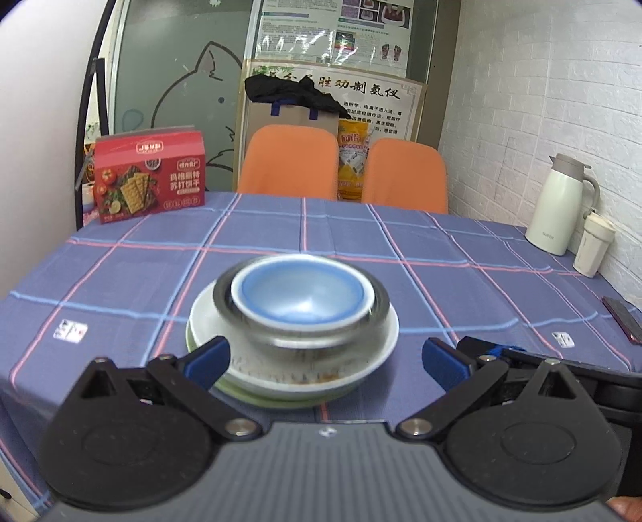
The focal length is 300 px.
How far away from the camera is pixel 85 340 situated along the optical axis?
213 mm

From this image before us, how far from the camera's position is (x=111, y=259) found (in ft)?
1.13

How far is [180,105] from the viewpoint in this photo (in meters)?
1.31

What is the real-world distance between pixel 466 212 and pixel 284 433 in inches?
53.25

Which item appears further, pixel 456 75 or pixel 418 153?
pixel 456 75

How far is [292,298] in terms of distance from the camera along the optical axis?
10.97 inches

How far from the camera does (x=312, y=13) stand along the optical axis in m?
1.10

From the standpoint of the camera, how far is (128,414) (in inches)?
2.11

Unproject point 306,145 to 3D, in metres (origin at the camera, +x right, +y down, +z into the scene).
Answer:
(-0.089, -0.439, 1.023)

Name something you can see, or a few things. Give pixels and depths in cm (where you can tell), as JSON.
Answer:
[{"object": "tabletop", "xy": [462, 257], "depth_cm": 50.4}, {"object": "cream insulated jug", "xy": [562, 205], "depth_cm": 56.8}, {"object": "shallow white ceramic plate", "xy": [289, 376], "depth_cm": 18.5}, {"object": "red cardboard cracker box", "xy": [151, 175], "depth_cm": 46.3}, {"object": "wider polished steel bowl", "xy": [321, 337], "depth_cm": 19.3}, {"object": "cream lidded cup", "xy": [594, 249]}]

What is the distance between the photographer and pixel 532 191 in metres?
0.81

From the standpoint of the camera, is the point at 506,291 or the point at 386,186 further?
the point at 386,186

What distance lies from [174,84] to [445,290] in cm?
166.3

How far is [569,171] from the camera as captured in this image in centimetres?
53.3

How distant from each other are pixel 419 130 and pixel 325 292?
4.912 feet

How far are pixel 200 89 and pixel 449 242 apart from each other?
1478mm

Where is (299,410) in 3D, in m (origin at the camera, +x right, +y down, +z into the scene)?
(-0.024, 0.110, 0.208)

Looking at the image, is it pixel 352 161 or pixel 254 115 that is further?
pixel 352 161
